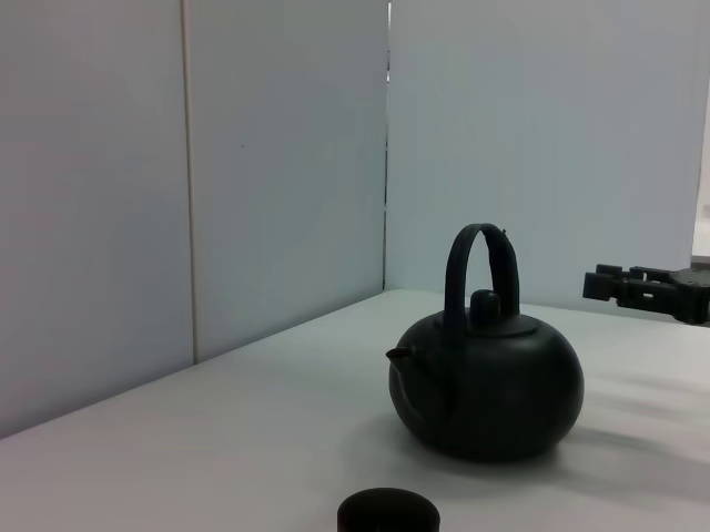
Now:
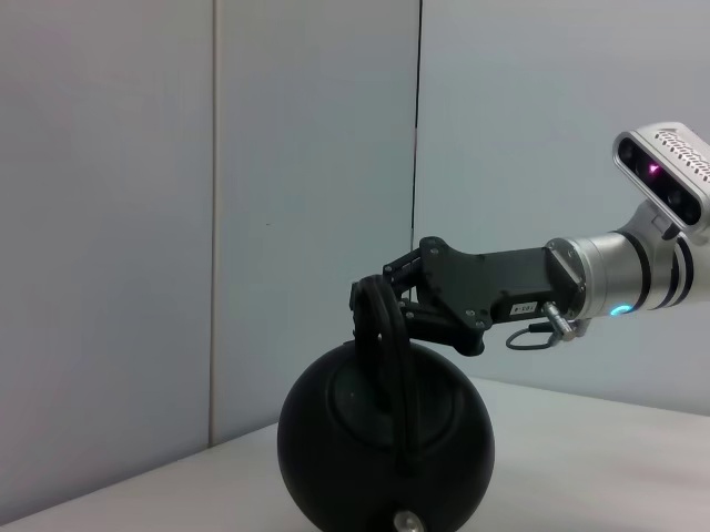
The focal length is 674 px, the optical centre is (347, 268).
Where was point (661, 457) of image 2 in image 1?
[622, 360]
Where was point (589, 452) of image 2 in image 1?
hidden
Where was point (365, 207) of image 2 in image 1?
[339, 128]
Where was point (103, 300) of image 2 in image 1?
[83, 224]
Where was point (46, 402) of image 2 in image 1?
[33, 323]
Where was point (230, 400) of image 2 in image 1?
[212, 320]
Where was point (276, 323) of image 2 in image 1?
[255, 244]
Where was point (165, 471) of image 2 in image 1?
[154, 387]
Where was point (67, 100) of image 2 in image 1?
[33, 19]
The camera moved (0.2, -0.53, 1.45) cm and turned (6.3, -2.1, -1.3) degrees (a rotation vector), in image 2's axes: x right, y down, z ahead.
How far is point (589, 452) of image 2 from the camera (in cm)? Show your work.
Match in image 1: hidden, so can't triangulate
Depth ≈ 63.9 cm
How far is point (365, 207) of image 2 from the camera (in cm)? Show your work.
Match in image 1: (339, 128)
Lens distortion: small
With the camera's turn undone = (339, 128) rotated by (-6.3, 2.1, 1.3) degrees = (366, 204)
Shift in y = 204 − 207 = -3 px, too small to triangulate
Depth ≈ 84.4 cm
